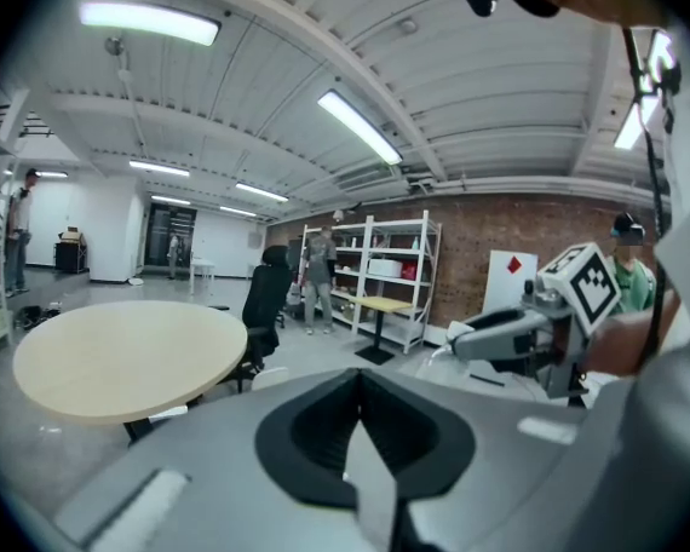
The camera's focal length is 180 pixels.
- the point at (222,293) depth value: 12.9 feet
- the point at (219,172) distance from viewpoint: 10.4 feet
- camera distance difference the point at (224,216) vs the point at (398,322): 7.6 feet
- greater camera distance (the point at (372,233), the point at (230,269)): the point at (230,269)
